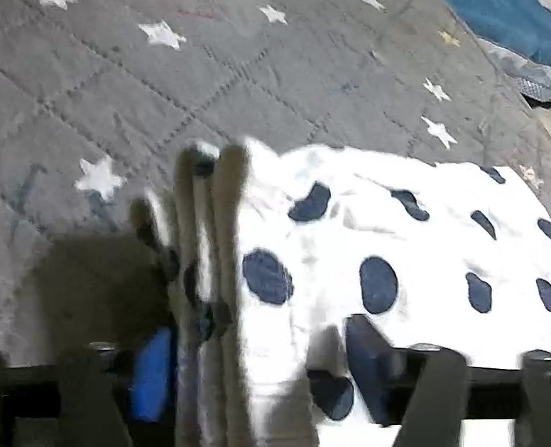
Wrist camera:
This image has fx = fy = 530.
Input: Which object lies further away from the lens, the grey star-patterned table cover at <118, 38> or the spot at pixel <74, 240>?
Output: grey star-patterned table cover at <118, 38>
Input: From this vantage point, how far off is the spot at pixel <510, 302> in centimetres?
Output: 23.1
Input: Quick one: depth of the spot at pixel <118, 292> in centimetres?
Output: 19.1
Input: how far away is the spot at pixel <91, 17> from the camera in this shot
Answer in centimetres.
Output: 28.0
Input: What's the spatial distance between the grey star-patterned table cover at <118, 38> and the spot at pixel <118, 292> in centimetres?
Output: 16.0
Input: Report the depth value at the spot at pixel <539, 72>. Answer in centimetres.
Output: 193.2
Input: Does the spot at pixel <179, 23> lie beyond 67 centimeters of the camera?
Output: no
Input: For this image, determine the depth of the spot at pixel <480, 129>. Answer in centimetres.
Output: 38.0
